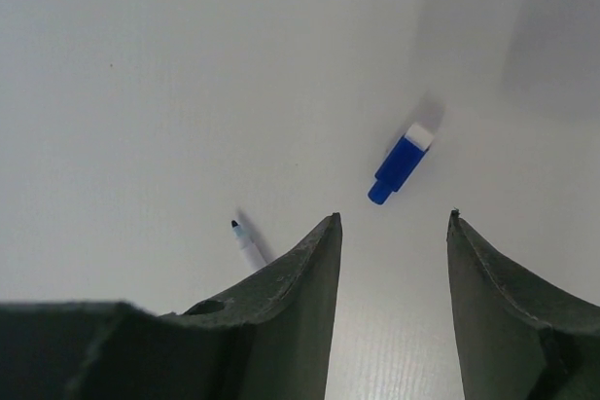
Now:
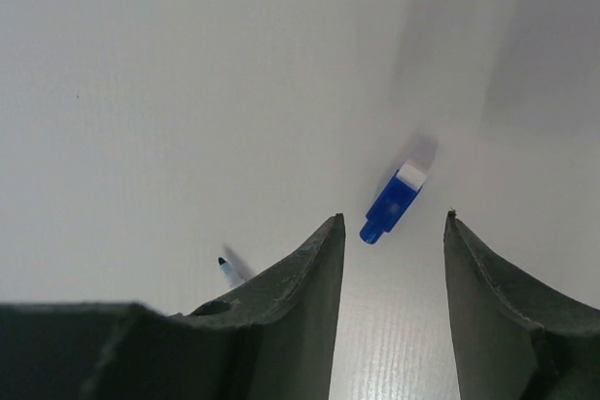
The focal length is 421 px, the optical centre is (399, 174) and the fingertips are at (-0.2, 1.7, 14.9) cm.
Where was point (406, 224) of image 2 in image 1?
[414, 184]
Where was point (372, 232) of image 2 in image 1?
[381, 192]
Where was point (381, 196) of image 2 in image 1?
[389, 157]
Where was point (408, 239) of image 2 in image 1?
[416, 200]
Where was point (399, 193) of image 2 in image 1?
[406, 154]
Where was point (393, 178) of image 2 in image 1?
[401, 139]
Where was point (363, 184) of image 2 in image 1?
[372, 146]
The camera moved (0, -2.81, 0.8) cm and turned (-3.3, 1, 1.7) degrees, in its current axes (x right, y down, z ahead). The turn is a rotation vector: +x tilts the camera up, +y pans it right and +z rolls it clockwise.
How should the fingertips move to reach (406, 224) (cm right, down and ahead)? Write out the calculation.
In image 1: (414, 184)
Lens distortion: small
With the camera's turn undone = (414, 184) rotated by (3.3, -1, -1.7) degrees = (407, 159)
Shift in y = 159 - 224 = -65 px
Pixels from centre = 159 - 174 = -15 px
Depth = (focal length * move down - pixels from centre * move ahead) / shift = (421 * (-2.81) - (-15) * 0.8) / (-65) = (-1183.01 - (-12)) / (-65) = -1171.01 / (-65) = 18.0 cm
Right of the camera = (x - centre x) * depth / focal length = (406 - 399) * 18.0 / 421 = 0.3 cm
Down from the camera = (y - centre y) * depth / focal length = (224 - 174) * 18.0 / 421 = 2.1 cm
Offset = (right, down, depth) - fingertips = (0.3, 2.1, 18.0) - (-0.2, 1.7, 14.9) = (0.5, 0.4, 3.1) cm
Between the fingers? no
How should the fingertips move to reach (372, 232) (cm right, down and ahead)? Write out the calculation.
In image 1: (381, 192)
Lens distortion: small
With the camera's turn undone = (381, 192) rotated by (3.3, -1, -1.7) degrees = (374, 168)
Shift in y = 168 - 232 = -64 px
Pixels from centre = 168 - 174 = -6 px
Depth = (focal length * move down - pixels from centre * move ahead) / shift = (421 * (-2.81) - (-6) * 0.8) / (-64) = (-1183.01 - (-4.8)) / (-64) = -1178.21 / (-64) = 18.4 cm
Right of the camera = (x - centre x) * depth / focal length = (372 - 399) * 18.4 / 421 = -1.2 cm
Down from the camera = (y - centre y) * depth / focal length = (232 - 174) * 18.4 / 421 = 2.5 cm
Offset = (right, down, depth) - fingertips = (-1.2, 2.5, 18.4) - (-0.2, 1.7, 14.9) = (-1.0, 0.8, 3.5) cm
Between the fingers? no
